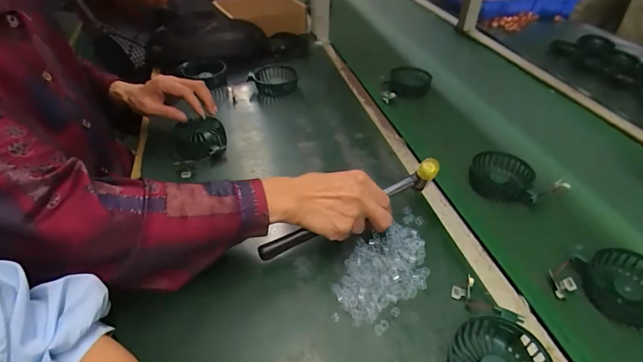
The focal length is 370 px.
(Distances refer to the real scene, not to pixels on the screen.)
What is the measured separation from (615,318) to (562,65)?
793 mm

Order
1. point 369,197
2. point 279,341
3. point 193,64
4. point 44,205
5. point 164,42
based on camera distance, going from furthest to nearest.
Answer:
point 164,42
point 193,64
point 369,197
point 279,341
point 44,205

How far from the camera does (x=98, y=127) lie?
67.3cm

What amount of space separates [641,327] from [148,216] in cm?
52.1

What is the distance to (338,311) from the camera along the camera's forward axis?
0.403 meters

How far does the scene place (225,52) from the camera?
35.32 inches

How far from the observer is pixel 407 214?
50.3cm

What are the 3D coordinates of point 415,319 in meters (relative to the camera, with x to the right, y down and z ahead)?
(0.099, 0.146, 0.395)

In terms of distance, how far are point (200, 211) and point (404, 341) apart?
0.806ft

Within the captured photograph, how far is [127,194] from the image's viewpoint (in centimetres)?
36.5

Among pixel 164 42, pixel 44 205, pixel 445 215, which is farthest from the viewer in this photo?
pixel 164 42

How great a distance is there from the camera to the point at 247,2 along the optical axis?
1.120m

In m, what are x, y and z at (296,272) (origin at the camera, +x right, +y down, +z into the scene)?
(-0.029, 0.110, 0.446)

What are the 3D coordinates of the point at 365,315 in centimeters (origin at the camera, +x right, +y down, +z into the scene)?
(4.7, 14.3, 39.7)

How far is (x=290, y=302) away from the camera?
1.376 ft

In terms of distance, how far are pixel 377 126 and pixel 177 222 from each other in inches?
16.74

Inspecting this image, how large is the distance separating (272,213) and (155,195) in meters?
0.123

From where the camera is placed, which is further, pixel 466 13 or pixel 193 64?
pixel 466 13

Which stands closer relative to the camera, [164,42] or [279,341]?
[279,341]

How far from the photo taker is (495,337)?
1.230ft

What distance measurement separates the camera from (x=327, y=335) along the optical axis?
38.4cm

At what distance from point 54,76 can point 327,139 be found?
0.421 meters
